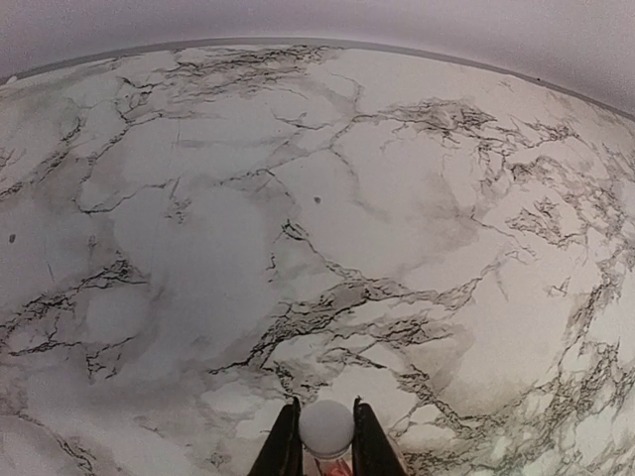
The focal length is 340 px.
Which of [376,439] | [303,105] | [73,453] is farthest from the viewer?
[303,105]

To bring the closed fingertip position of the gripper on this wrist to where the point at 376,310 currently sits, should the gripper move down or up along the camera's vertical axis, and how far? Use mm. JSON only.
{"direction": "up", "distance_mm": 19}

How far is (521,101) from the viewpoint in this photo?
0.881 ft

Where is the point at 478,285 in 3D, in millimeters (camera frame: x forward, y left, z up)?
(186, -93, -24)

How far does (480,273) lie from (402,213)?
0.202ft

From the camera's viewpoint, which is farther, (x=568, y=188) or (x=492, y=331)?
(x=568, y=188)

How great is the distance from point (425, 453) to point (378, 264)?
4.17 inches

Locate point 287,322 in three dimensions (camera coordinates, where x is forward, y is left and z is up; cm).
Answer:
(15.5, 1.7, -3.7)

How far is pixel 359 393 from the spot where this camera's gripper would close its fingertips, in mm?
64

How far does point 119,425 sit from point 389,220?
177mm

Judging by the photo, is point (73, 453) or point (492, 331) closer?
point (73, 453)

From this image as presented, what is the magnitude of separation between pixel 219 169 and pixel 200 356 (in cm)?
9.8

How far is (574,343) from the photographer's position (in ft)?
0.627

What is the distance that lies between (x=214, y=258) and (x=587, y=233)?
29.5 cm

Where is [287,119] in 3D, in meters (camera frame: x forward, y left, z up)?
(0.194, 0.022, 0.076)

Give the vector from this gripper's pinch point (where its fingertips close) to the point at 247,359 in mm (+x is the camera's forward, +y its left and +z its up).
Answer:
(52, 36, 0)

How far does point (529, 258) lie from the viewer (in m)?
0.204

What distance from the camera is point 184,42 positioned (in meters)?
0.207

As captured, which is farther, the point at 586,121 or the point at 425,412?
the point at 586,121

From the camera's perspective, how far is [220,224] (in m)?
0.163

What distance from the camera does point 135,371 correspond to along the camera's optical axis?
0.429 feet

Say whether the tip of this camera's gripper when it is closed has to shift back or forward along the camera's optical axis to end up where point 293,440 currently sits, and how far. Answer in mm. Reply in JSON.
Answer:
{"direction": "back", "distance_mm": 23}

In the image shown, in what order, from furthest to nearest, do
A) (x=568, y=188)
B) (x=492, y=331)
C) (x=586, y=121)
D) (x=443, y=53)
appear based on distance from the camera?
(x=586, y=121) → (x=443, y=53) → (x=568, y=188) → (x=492, y=331)

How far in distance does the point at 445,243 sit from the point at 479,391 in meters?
0.089

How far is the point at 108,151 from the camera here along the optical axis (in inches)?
6.35

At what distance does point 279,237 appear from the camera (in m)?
0.168

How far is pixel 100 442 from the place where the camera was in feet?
0.375
